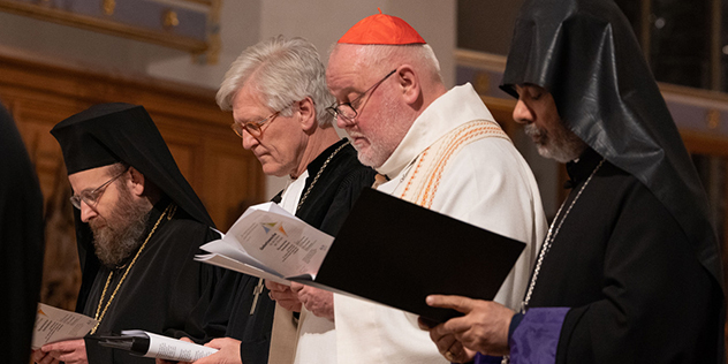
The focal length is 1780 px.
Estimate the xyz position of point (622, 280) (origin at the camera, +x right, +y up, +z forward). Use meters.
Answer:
(0.60, -0.23, 4.16)

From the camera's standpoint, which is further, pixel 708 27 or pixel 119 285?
pixel 708 27

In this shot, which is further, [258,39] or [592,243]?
[258,39]

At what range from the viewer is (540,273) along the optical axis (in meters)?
4.70

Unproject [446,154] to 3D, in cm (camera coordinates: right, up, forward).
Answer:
(27, 9, 589)

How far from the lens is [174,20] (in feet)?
50.4

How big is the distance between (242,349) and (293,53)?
1.64 meters

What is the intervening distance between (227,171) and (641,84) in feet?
38.8

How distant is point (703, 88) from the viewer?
23078mm

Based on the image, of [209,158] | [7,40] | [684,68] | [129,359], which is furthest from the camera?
[684,68]

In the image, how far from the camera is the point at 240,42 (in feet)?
51.1

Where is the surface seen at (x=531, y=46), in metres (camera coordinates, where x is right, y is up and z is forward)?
(0.44, 0.36, 4.70)

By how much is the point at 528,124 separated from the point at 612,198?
17.5 inches

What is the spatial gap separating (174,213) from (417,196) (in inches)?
129

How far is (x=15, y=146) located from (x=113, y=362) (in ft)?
14.7

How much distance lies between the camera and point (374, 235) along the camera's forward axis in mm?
4156

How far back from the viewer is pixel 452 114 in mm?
6137

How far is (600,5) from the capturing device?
466 cm

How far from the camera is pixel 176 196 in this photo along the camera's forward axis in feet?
28.2

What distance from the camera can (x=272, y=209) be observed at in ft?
16.8

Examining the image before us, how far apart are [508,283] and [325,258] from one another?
1.31 meters

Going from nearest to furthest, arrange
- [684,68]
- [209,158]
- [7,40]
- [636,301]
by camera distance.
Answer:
[636,301] → [7,40] → [209,158] → [684,68]

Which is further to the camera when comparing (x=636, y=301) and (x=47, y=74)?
(x=47, y=74)
